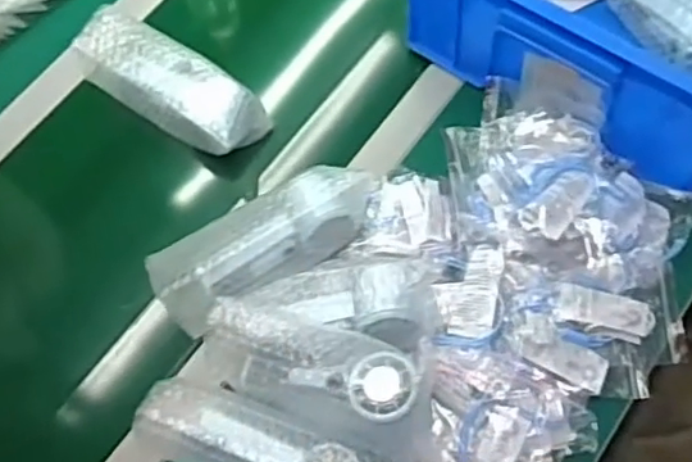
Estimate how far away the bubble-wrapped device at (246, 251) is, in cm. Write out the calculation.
Edge pixels: (163, 305), (374, 178)
Physical size: about 22.4 cm
Apparent size = sqrt((374 - 163)^2 + (305 - 178)^2) = 246 px
Focal length: about 730 px
Distance from the camera = focal length * physical size / apparent size = 730 * 22.4 / 246 = 66.5 cm
